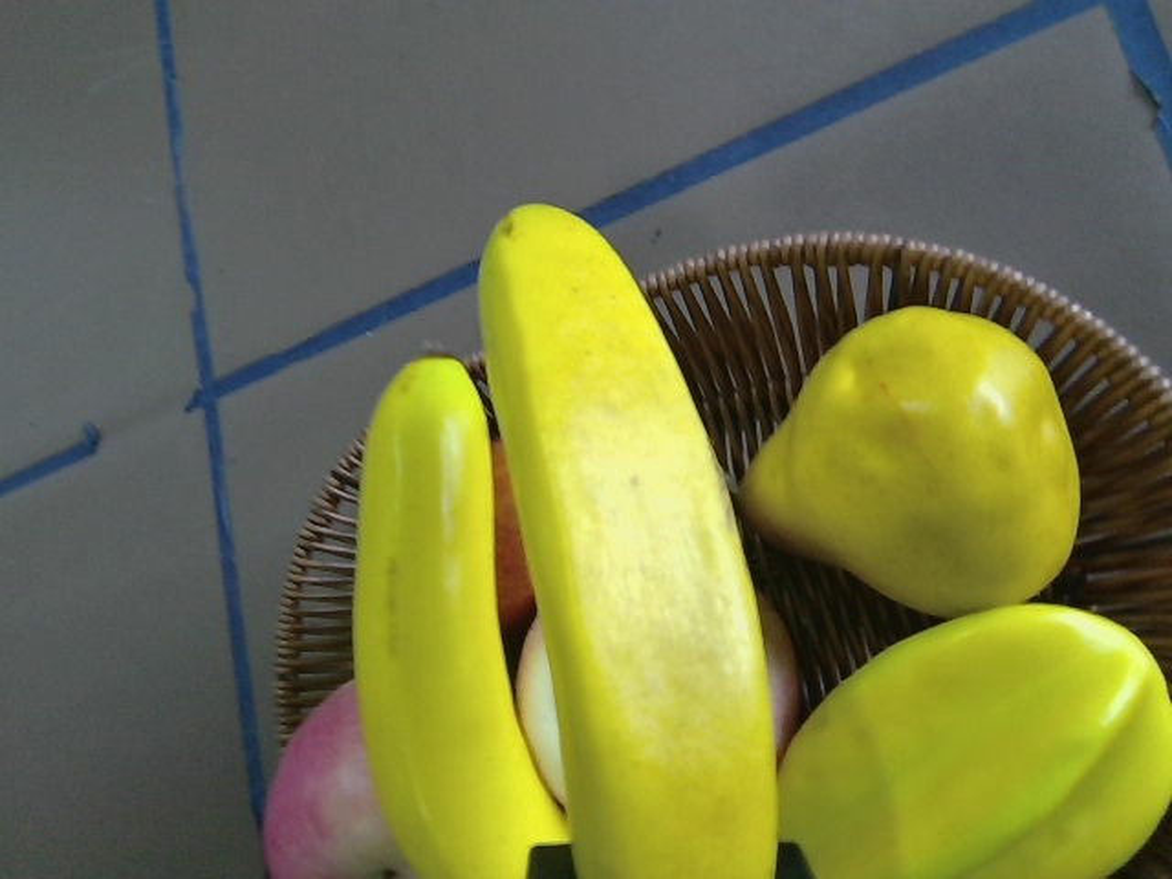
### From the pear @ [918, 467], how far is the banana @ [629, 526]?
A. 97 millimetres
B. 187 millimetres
A

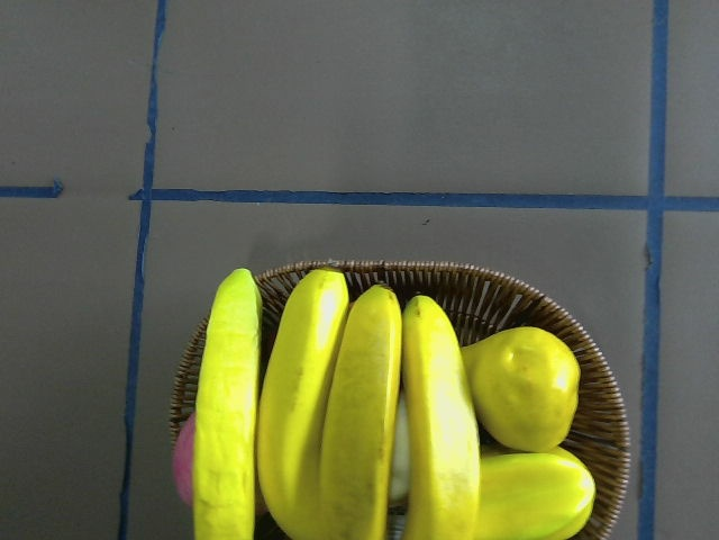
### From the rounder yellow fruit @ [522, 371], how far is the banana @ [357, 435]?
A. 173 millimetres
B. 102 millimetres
B

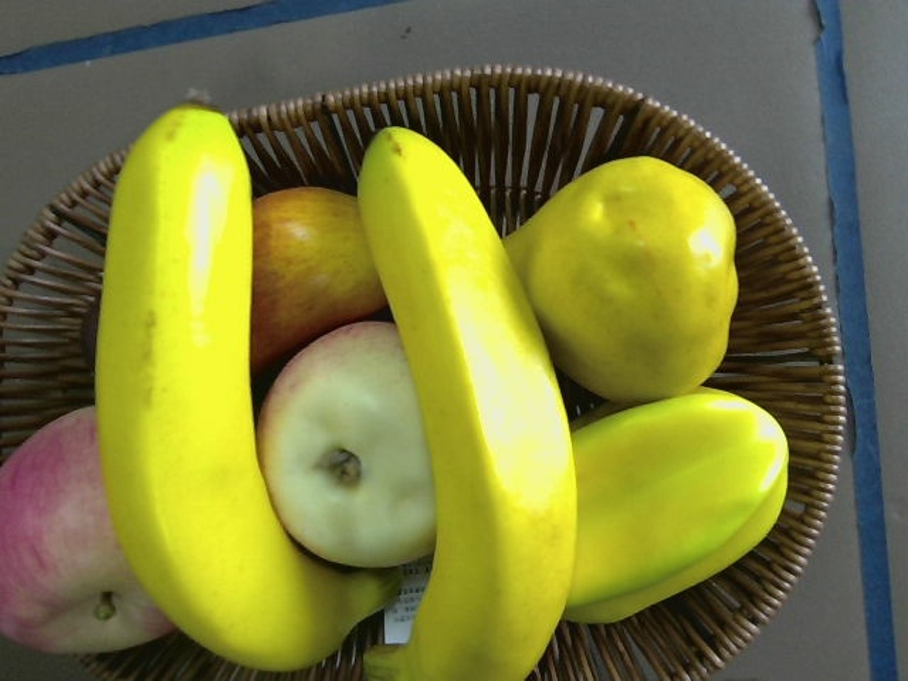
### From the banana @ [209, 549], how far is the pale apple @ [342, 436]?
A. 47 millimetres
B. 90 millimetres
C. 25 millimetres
A

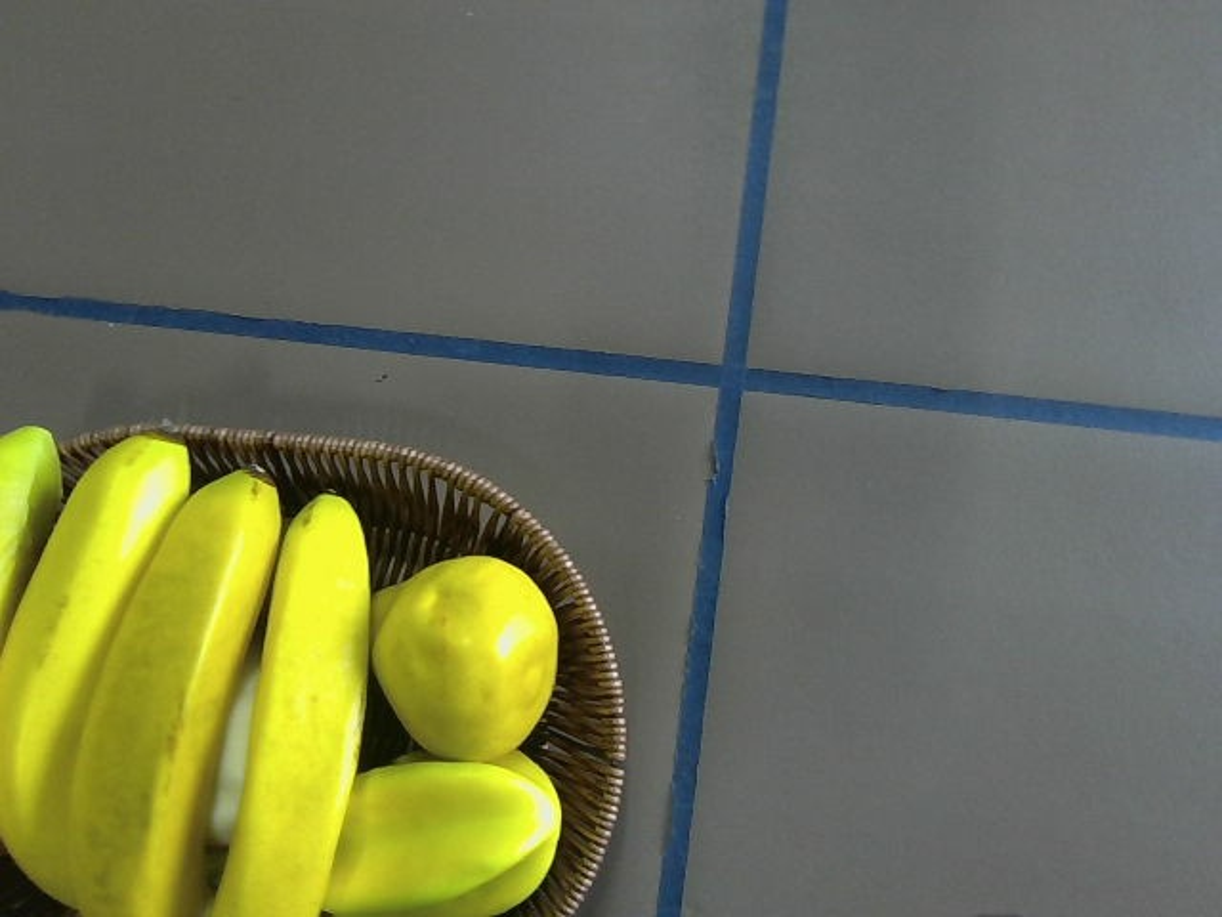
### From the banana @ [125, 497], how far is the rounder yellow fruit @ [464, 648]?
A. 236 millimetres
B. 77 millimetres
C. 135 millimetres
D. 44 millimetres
C

